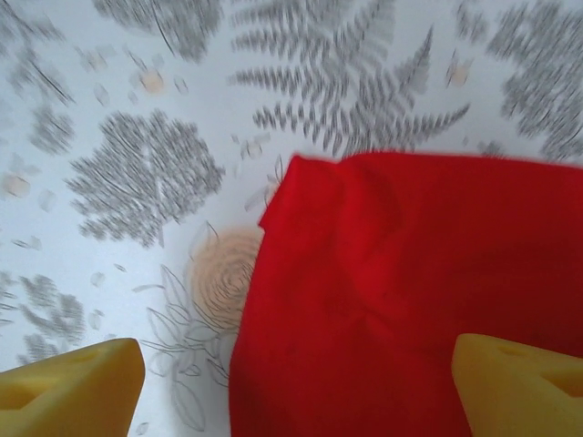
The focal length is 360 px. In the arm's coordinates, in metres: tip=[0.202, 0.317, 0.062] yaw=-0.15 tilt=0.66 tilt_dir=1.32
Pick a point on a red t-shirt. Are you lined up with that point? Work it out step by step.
Red t-shirt: pixel (410, 291)
Going straight down, the gripper lands at: (288, 336)
Error right in the picture: about 0.049 m
Error up in the picture: about 0.016 m
Picture right, in the arm's axes = (cos(yaw), sin(yaw)) = (cos(-0.15), sin(-0.15)) = (0.989, -0.149)
Picture up, in the arm's axes = (-sin(yaw), cos(yaw)) = (0.149, 0.989)
Move = error right * picture right + error up * picture up = 0.049 * (0.989, -0.149) + 0.016 * (0.149, 0.989) = (0.051, 0.009) m
Goal = tip + move = (0.202, 0.317) + (0.051, 0.009) = (0.253, 0.326) m
Distance to move = sqrt(0.051^2 + 0.009^2) = 0.052 m
Lined up (within 0.02 m)? 0.052 >= 0.02, so no
